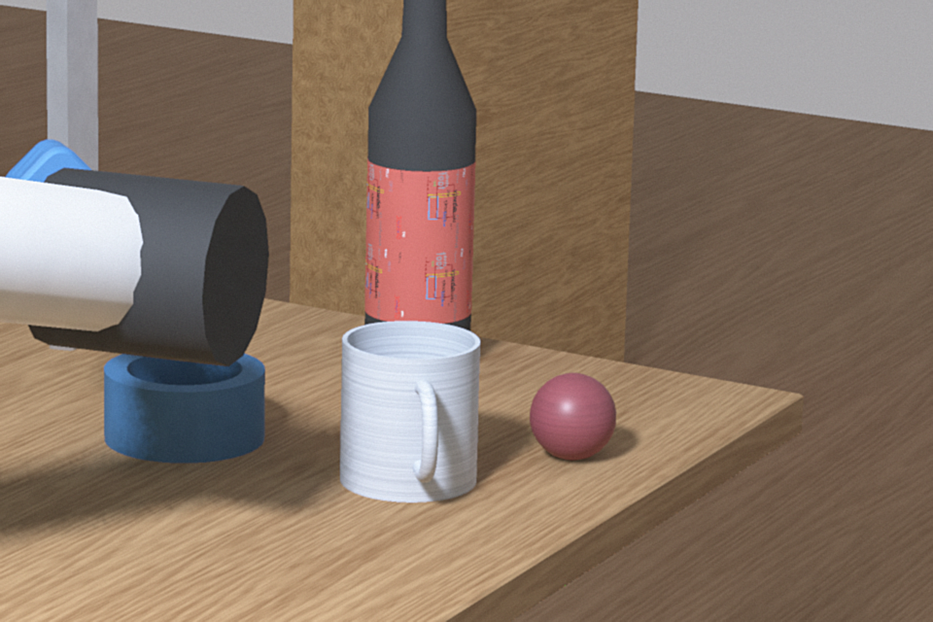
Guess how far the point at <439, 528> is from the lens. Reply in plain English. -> It's roughly 6.5 feet from the lens.
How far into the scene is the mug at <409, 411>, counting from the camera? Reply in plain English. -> Roughly 6.6 feet.
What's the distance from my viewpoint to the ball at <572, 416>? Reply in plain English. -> The depth is 6.8 feet.
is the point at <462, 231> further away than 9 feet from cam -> No
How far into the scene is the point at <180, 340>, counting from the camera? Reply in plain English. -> Roughly 6.0 feet.
